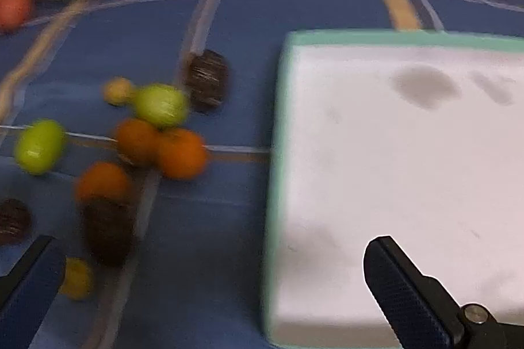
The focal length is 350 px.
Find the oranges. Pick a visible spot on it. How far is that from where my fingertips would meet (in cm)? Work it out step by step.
Where the fingertips would meet: at (215, 234), depth ≈ 12.9 cm
Oranges: at (180, 151), depth ≈ 23.1 cm
Ahead = object depth - fingertip depth = 23.1 - 12.9 = 10.2 cm
Right of the fingertips ≈ -2.2 cm
Down from the fingertips ≈ -2.7 cm
Total distance = √(ahead² + right² + down²) = √(10.2² + (-2.2)² + (-2.7)²) = 10.8 cm
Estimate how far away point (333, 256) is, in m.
0.188
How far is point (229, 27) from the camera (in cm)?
34.6
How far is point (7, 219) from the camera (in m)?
0.229
